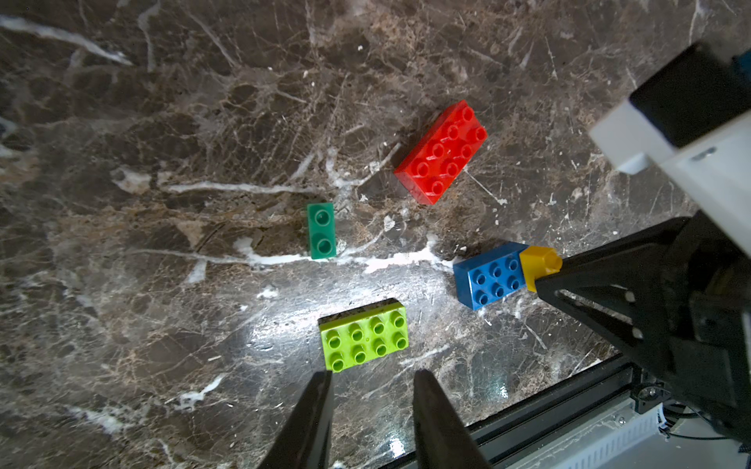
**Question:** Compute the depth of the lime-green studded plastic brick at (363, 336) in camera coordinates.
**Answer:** The lime-green studded plastic brick at (363, 336) sits about 18.3 centimeters away.

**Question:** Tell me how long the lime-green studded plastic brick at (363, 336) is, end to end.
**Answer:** That's around 6.2 centimeters.

